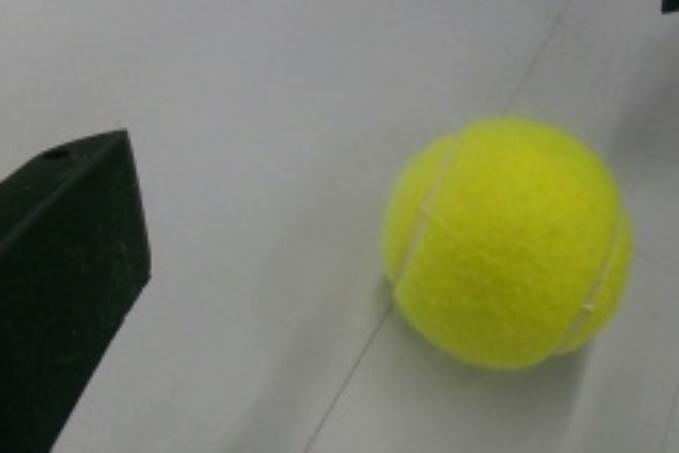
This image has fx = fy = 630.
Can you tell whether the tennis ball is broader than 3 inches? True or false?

false

